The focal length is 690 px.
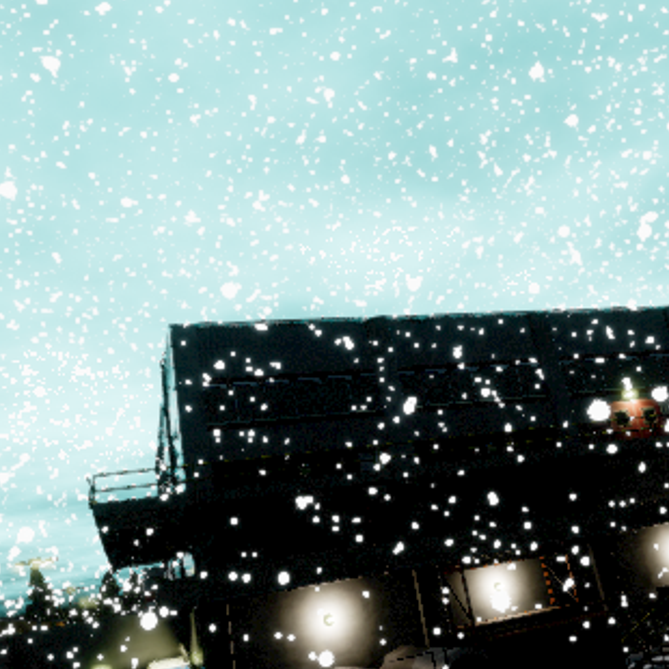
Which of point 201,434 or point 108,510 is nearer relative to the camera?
point 108,510

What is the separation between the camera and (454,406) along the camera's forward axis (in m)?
29.0

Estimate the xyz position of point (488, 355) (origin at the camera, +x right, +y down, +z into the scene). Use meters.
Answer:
(6.97, 1.11, 30.46)

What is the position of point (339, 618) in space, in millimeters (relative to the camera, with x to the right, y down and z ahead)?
(246, 10423, 24246)

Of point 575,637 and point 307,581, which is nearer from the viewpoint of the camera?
point 575,637

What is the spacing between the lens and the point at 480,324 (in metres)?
31.0

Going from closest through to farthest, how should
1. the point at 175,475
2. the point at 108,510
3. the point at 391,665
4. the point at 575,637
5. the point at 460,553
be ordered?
the point at 575,637 < the point at 108,510 < the point at 391,665 < the point at 460,553 < the point at 175,475

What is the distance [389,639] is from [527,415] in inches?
447

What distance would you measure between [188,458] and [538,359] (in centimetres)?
1609

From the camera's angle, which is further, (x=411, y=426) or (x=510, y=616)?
(x=411, y=426)

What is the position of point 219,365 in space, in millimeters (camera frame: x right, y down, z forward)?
(-1754, 564, 10841)

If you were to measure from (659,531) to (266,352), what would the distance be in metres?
18.8

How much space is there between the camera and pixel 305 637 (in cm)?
2369

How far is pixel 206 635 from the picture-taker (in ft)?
74.8

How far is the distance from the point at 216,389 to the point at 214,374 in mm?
592

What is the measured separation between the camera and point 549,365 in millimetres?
30807

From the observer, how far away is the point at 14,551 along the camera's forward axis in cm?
922

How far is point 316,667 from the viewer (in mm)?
23360

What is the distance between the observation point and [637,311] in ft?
111

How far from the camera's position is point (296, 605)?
24085 mm

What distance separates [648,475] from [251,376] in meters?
18.3

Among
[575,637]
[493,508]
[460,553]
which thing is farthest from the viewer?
[493,508]

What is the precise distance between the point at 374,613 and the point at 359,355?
10308 millimetres
